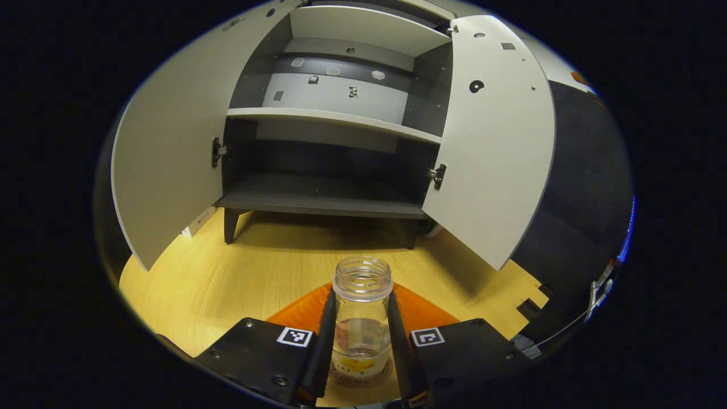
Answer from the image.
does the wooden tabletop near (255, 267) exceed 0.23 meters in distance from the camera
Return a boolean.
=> True
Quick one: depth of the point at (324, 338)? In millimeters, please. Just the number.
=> 69
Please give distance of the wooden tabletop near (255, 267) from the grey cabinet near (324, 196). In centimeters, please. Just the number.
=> 22.7
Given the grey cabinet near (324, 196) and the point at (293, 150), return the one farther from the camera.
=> point at (293, 150)
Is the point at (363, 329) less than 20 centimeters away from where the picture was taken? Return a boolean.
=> True
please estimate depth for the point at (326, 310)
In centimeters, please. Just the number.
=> 9.9
